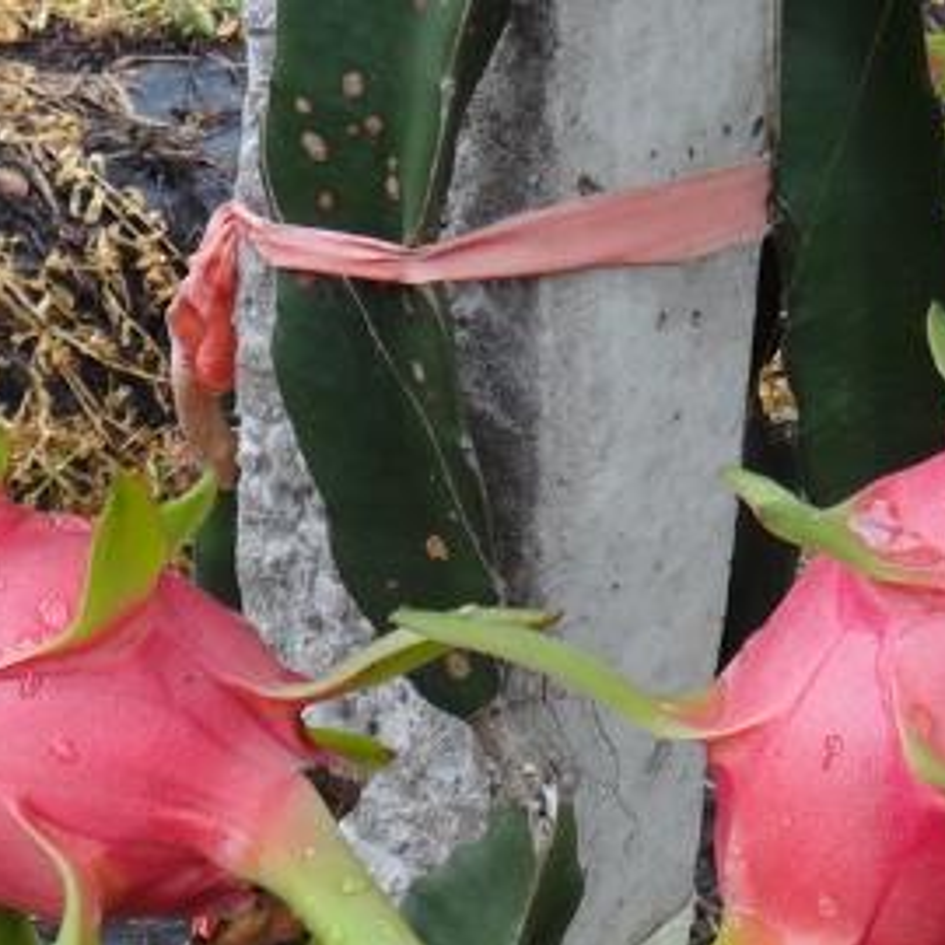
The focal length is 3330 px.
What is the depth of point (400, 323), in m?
0.653
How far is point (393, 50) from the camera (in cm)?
63.0
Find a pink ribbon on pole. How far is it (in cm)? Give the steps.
Location: (449, 260)
Opposite edges: (176, 330), (764, 190)
Span in the image = √((764 - 176)² + (330 - 190)²) = 604 px
Actual span ≈ 12.3 cm
Distance from the camera = focal length · actual span / span in the image = 3330 · 12.3 / 604 = 67.8 cm
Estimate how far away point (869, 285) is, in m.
0.673
